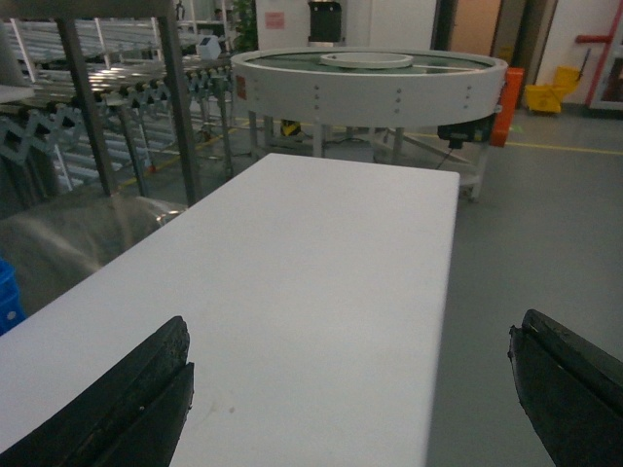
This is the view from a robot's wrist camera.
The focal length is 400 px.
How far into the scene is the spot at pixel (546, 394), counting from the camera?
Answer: around 88mm
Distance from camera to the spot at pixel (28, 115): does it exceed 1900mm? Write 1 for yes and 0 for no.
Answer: 0
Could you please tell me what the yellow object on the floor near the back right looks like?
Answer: A mop bucket
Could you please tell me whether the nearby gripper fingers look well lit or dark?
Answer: They look very dark, with little detail visible.
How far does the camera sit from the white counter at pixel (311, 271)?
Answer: around 583mm
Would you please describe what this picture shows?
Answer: A bare white tabletop stretches out between two dark gripper fingers in an industrial-looking room, with a round raised platform and metal roller racks in the background.
